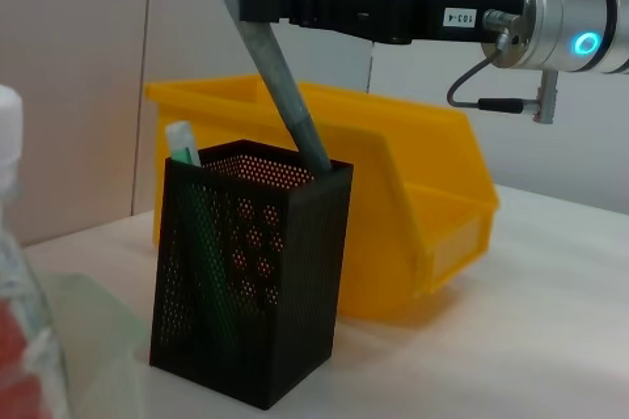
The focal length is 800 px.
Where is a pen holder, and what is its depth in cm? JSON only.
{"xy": [254, 228], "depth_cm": 37.6}
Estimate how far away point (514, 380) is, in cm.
44.2
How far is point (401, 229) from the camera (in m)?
0.46
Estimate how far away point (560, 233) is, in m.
0.73
